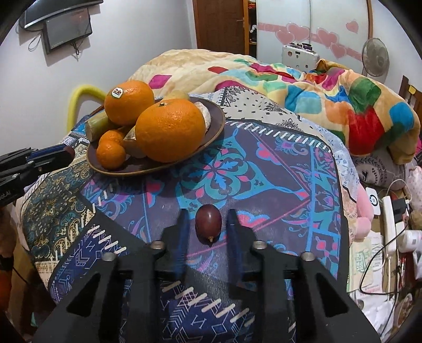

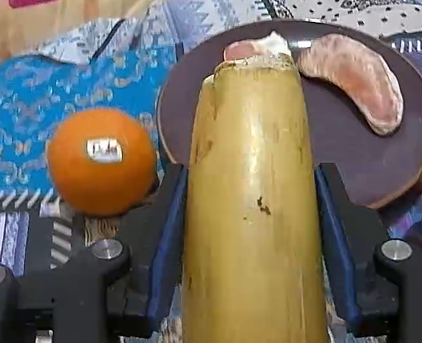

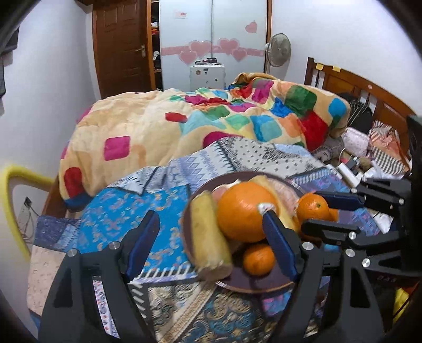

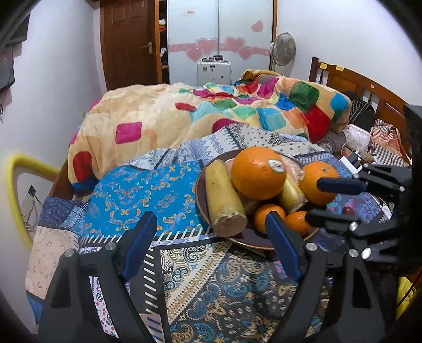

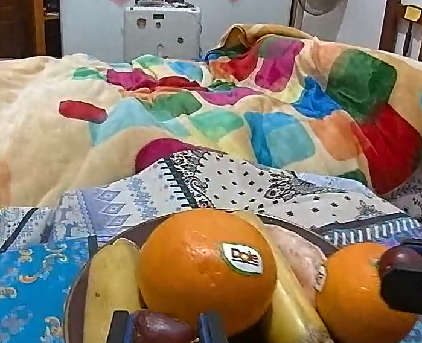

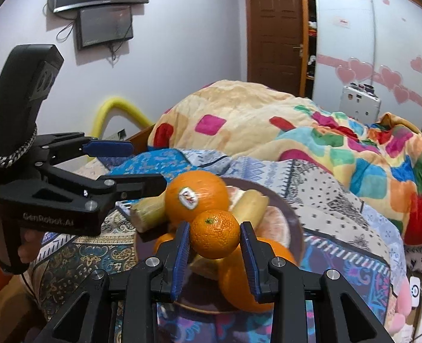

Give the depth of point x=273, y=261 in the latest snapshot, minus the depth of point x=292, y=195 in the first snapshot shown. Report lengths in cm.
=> -5.9 centimetres
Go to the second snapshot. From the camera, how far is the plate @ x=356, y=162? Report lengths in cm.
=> 24.3 centimetres
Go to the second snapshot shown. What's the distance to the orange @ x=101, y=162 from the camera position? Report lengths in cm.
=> 20.8 centimetres
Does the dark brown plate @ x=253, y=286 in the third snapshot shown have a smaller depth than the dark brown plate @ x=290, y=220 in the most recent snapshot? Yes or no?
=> Yes
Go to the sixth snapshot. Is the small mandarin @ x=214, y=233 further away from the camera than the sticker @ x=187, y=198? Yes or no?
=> No
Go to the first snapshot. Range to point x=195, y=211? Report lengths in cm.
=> 13.3 centimetres
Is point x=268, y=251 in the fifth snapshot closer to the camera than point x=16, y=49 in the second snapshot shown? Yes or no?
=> Yes
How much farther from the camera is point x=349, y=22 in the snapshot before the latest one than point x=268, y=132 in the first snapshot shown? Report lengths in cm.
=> 159.4 centimetres
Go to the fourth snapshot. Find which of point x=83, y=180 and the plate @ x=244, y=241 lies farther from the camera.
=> Point x=83, y=180
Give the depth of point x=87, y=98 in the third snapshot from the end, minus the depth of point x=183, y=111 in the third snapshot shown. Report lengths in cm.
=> 85.2 centimetres
